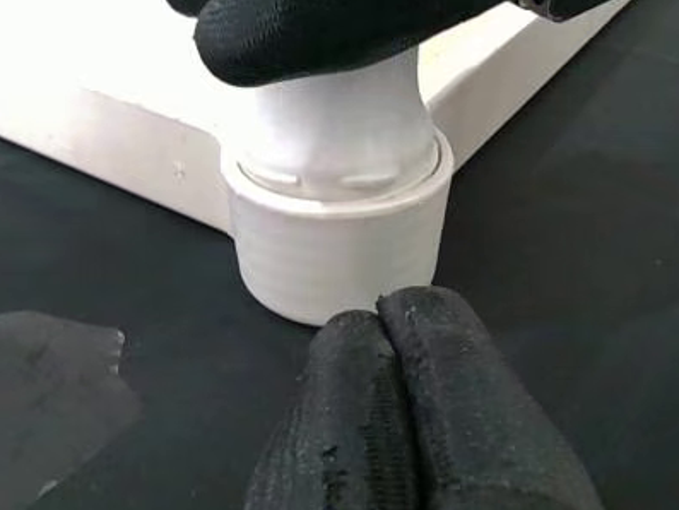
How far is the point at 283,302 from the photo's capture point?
0.505 ft

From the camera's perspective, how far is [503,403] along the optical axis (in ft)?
0.22

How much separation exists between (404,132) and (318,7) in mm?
45

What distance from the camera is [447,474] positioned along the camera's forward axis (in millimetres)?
61

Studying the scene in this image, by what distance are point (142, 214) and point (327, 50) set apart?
118 mm

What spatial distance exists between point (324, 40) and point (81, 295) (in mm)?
105

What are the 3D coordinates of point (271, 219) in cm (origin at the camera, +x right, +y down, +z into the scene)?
(-1.4, -0.7, 14.1)

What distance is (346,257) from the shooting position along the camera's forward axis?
0.470 ft

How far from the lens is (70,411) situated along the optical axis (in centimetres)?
14.2

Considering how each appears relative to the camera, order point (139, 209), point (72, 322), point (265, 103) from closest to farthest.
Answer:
1. point (265, 103)
2. point (72, 322)
3. point (139, 209)

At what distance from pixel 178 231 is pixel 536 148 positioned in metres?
0.12

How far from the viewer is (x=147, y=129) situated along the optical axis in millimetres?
178

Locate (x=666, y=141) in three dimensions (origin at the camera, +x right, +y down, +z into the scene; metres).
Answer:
(0.109, -0.038, 0.231)

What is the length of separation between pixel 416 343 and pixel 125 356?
3.81 inches

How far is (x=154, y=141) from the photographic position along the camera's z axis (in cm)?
17.9

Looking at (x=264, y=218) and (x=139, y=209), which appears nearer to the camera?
(x=264, y=218)

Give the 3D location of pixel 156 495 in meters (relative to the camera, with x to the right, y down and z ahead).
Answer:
(-0.033, 0.044, 0.127)

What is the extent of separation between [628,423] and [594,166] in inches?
3.99

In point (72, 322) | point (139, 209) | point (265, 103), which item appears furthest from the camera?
point (139, 209)

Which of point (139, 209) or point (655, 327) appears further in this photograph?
point (139, 209)

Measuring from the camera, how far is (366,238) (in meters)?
0.14

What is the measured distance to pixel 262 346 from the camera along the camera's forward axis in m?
0.16
